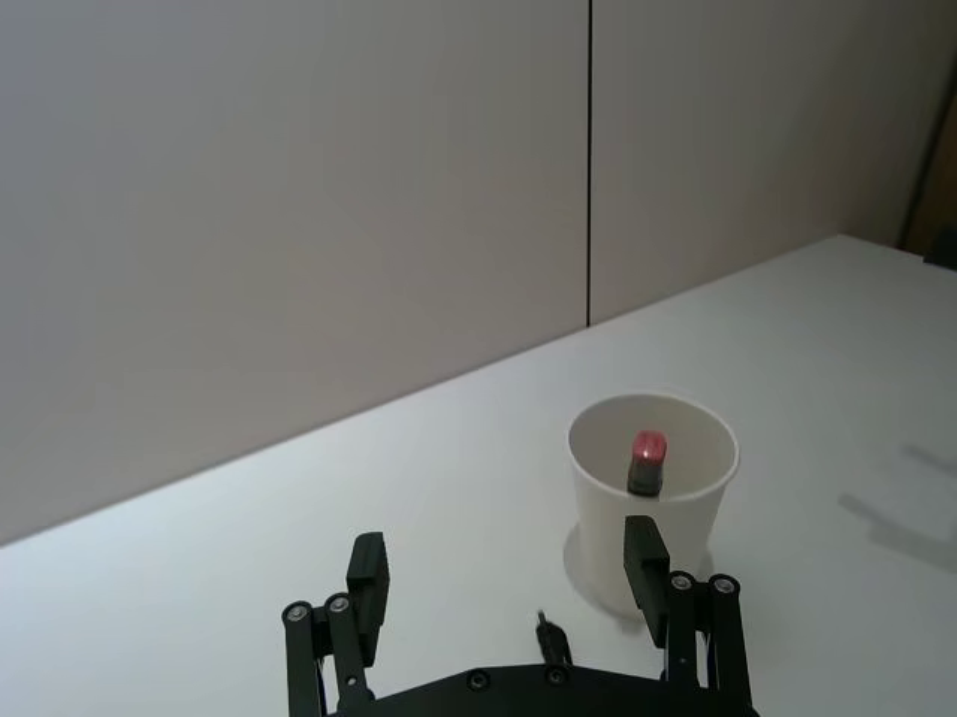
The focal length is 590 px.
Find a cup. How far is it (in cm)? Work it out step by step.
Position in the image: (703, 444)
Endpoints: (579, 512), (721, 495)
Size in pixels = √((721 − 579)² + (512 − 495)²) = 143 px
Real size ≈ 7.1 cm
Depth = focal length × real size ÷ size in pixels = 590 × 7.1 ÷ 143 = 29.3 cm
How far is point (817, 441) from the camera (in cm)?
46.3
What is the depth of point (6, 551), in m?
0.418
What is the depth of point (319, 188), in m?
0.436
